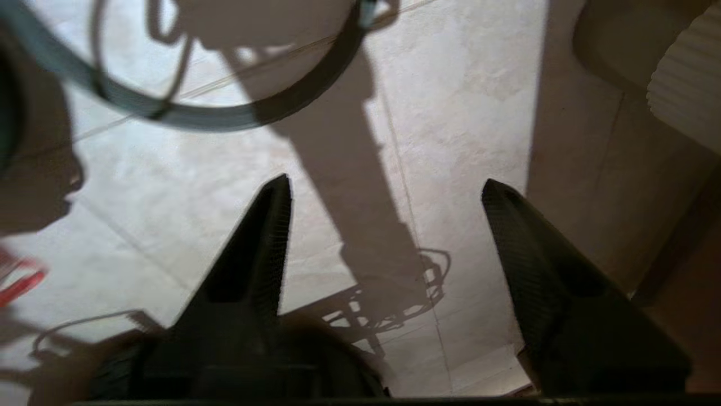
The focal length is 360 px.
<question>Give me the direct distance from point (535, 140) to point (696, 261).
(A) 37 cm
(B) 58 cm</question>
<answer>B</answer>
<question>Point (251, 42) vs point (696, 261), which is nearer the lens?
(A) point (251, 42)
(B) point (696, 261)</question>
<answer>A</answer>
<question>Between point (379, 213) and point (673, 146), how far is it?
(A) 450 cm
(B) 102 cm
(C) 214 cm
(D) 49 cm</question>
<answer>D</answer>
